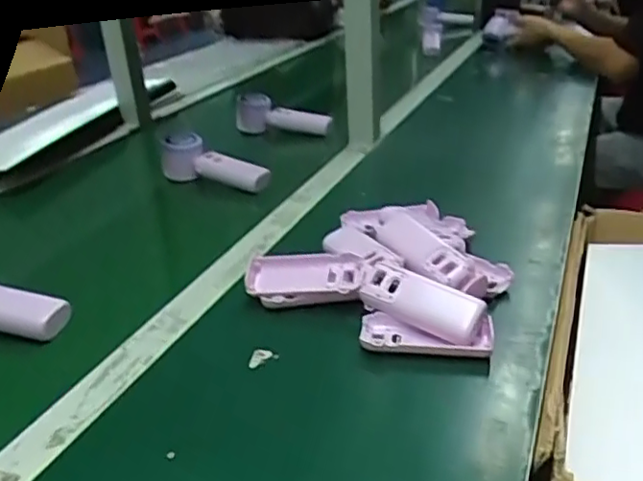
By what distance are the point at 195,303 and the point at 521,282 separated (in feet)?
1.025

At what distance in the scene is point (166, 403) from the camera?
1.781 ft

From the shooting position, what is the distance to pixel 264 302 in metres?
0.573

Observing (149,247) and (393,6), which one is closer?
(149,247)

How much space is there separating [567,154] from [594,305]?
26.9cm

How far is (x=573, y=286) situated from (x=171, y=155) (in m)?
0.535

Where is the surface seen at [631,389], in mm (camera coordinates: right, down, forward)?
(406, 196, 820)

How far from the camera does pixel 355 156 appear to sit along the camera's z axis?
902mm

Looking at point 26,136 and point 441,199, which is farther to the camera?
point 441,199

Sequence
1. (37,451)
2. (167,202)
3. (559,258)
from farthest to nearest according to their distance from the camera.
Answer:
1. (167,202)
2. (559,258)
3. (37,451)

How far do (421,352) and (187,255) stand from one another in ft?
2.424

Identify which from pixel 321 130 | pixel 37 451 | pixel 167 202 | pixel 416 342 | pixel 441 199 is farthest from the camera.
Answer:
pixel 441 199

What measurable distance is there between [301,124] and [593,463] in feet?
2.247

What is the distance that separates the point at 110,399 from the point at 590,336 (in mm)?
590

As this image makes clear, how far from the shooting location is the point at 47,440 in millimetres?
443

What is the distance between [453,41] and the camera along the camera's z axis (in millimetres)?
1857

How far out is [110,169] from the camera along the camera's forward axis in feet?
3.762

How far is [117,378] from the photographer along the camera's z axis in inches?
19.49

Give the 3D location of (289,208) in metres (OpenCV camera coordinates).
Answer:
(-0.039, -0.039, 0.754)

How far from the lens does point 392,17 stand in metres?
2.571

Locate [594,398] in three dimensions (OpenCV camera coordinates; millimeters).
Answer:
(367, 212, 841)

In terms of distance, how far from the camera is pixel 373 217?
701 millimetres

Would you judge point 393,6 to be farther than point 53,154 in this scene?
Yes
